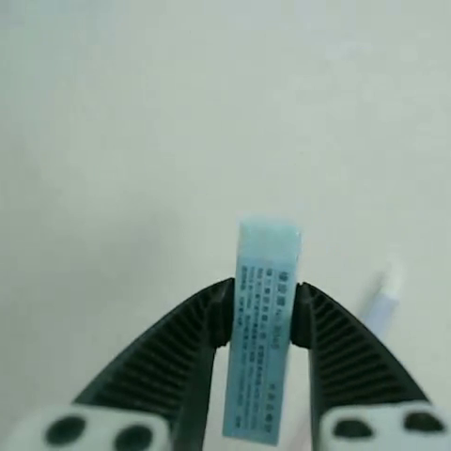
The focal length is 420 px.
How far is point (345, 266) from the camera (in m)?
0.251
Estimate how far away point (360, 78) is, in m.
0.257
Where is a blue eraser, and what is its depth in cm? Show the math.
Pixel: (261, 349)
Opposite edges: (233, 328), (289, 333)
Span in the image = √((289 − 233)² + (333 − 328)²) = 56 px
Actual span ≈ 1.8 cm
Distance = focal length × actual span / span in the image = 420 × 1.8 / 56 = 13.5 cm
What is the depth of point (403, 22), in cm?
26.5
